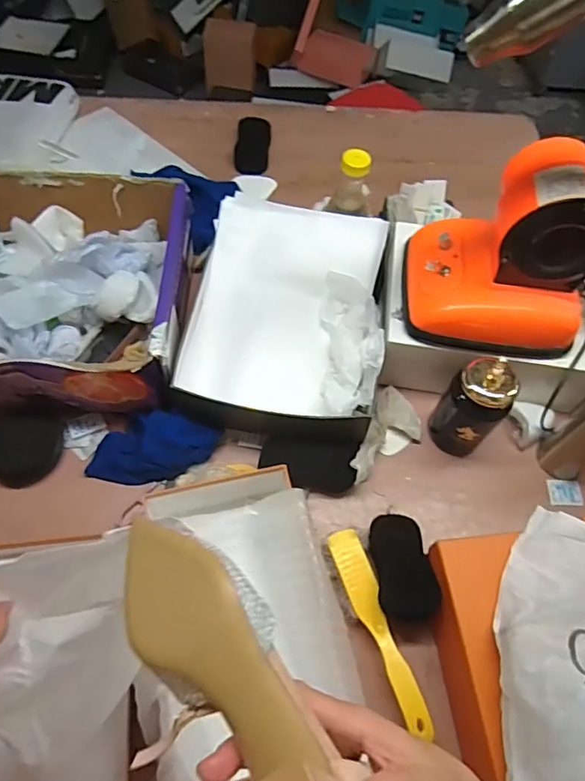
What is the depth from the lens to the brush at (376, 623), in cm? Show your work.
Edges: (337, 530), (420, 738)
Actual size across the view ≈ 25.1 cm
Size in pixels = sqrt((420 - 337)^2 + (738 - 530)^2) = 224 px
Focal length ≈ 530 px
Depth = focal length * actual size / size in pixels = 530 * 25.1 / 224 = 59.4 cm
